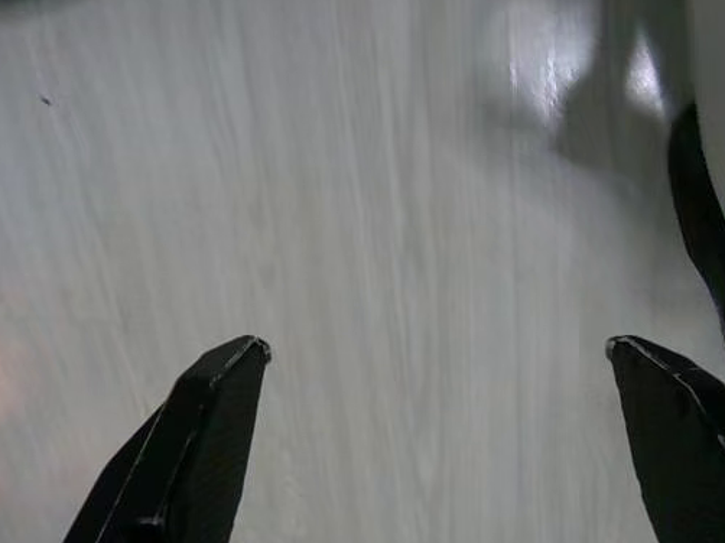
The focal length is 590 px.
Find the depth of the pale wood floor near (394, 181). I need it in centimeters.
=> Around 44 cm.
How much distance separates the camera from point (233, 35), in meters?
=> Around 0.43 m.
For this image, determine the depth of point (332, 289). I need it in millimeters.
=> Roughly 481 mm.
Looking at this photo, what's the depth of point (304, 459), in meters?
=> 0.56 m.
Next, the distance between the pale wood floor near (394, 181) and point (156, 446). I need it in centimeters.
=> I'd say 37 cm.
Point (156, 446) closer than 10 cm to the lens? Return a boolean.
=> true
